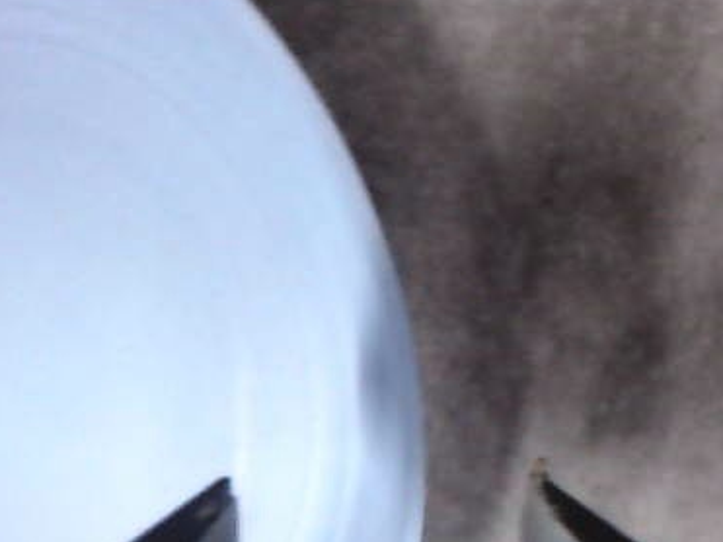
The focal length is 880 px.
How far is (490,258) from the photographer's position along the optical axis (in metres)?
0.15

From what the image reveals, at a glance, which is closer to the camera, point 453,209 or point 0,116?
point 453,209

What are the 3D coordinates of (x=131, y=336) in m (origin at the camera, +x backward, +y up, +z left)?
(-0.167, -0.012, 0.044)

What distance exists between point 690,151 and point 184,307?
91 mm

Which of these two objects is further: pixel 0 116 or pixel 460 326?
pixel 0 116

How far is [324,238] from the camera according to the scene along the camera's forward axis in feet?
0.50

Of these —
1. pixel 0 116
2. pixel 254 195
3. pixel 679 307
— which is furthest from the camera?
pixel 0 116

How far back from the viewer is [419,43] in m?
0.15

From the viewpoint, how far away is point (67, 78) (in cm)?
17.1

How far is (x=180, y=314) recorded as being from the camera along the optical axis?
162 mm

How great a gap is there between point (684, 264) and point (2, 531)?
144 mm

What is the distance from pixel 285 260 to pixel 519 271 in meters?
0.04

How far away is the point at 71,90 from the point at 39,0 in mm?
16

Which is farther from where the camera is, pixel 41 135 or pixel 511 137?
pixel 41 135

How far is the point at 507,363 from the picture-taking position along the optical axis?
5.88 inches

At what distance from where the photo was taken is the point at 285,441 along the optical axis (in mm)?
155

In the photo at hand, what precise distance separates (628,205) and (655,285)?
13 mm

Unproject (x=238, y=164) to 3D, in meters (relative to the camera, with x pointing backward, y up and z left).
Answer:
(-0.158, 0.019, 0.022)

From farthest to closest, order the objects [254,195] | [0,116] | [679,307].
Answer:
[0,116] > [254,195] > [679,307]

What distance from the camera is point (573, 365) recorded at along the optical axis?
14.5 cm

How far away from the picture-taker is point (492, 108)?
0.479 ft

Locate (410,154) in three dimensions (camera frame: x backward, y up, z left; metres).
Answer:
(-0.152, 0.020, -0.008)
